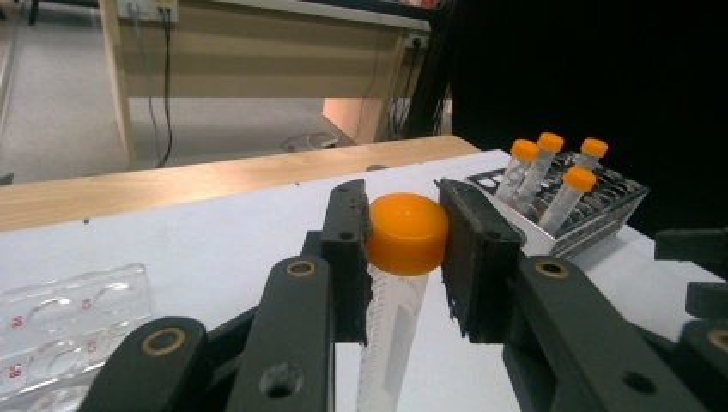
Q: What's the range from the camera to the surface at x=452, y=102? [m]
A: 1.54
Q: how far away is the surface at x=42, y=256 from the camera in this shot
[m]
A: 0.27
Q: Camera-to-surface at x=263, y=36 range? [m]
A: 1.42
Q: Which of the two, the surface at x=321, y=112 or the surface at x=476, y=141, is further from the camera?
A: surface at x=321, y=112
Q: which one is more distant the surface at x=131, y=282 or the surface at x=335, y=163
A: surface at x=335, y=163
Q: How much is the distance from the surface at x=42, y=256 to the surface at x=131, y=282? [m]
A: 0.15
Q: I'm wondering how far the surface at x=263, y=36 is from the surface at x=335, y=163. [m]
A: 1.12
Q: Could you work out the distance between the surface at x=476, y=141 and the surface at x=452, y=102? [m]
A: 0.21
